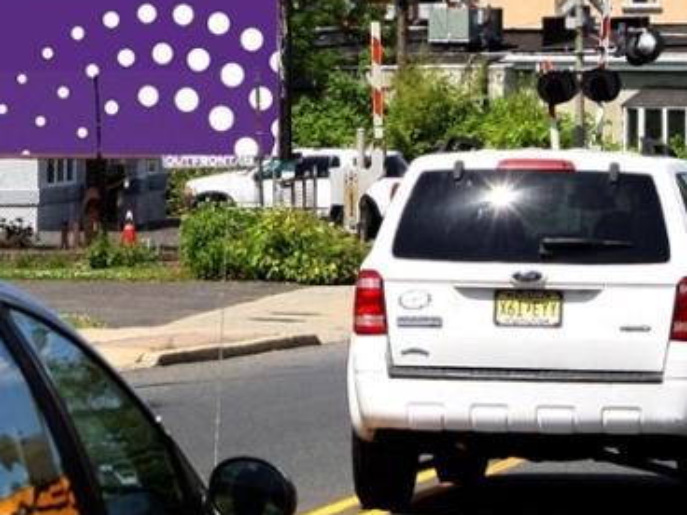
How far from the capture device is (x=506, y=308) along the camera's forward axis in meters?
15.8

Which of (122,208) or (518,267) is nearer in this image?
(518,267)

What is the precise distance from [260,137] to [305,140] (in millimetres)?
26594

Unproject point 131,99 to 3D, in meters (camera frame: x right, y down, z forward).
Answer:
(-3.66, -2.72, 53.31)

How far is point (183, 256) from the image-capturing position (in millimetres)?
44043

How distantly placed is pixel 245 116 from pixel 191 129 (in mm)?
983

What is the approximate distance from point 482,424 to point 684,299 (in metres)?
1.22

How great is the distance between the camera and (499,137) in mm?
69264

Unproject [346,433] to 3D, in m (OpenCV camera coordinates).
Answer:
(0.02, 1.19, 20.72)

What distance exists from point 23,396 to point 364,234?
124 feet

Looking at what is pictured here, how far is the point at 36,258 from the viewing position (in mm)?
48162

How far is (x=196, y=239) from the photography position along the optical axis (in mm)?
43538

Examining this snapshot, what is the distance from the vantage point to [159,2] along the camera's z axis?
53.1 metres

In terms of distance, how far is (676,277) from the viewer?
51.1 ft

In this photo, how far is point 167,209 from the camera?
216ft

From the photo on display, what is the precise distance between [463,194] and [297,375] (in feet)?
35.5

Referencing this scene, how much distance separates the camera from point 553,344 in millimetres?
15680

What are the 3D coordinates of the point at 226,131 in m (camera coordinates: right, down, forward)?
(-1.99, -2.15, 52.72)

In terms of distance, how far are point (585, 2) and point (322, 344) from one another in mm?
10627
